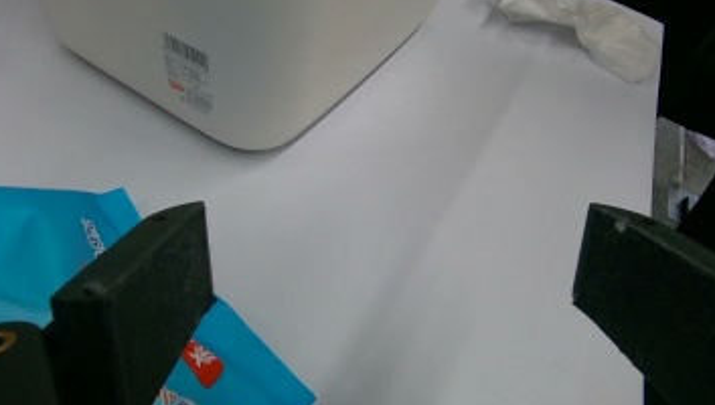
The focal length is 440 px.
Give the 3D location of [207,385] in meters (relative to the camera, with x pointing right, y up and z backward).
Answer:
(-0.041, -0.050, -0.120)

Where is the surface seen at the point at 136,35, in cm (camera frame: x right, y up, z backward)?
(-10.1, 7.6, -19.7)

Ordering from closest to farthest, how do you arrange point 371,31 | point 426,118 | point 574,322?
point 574,322
point 371,31
point 426,118

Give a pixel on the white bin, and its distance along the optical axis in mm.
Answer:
(260, 43), 171 mm

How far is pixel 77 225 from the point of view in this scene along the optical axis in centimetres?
13.4

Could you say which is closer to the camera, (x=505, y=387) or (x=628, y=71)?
(x=505, y=387)

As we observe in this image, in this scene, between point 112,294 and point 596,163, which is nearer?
point 112,294

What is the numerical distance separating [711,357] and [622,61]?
0.395 metres

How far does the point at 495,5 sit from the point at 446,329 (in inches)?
12.70

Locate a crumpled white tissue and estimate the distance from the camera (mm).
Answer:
(582, 29), 392 mm

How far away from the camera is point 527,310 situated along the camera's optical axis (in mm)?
218

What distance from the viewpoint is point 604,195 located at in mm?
283

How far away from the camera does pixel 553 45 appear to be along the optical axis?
0.390 meters

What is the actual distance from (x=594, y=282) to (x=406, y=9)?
0.796ft

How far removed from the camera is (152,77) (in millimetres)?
214

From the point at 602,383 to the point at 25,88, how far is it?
1.071 ft

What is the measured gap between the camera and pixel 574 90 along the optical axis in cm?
35.3

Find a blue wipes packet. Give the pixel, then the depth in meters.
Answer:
(7,246), 0.116 meters

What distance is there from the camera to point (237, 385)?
127mm

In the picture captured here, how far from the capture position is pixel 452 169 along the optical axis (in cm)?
26.7
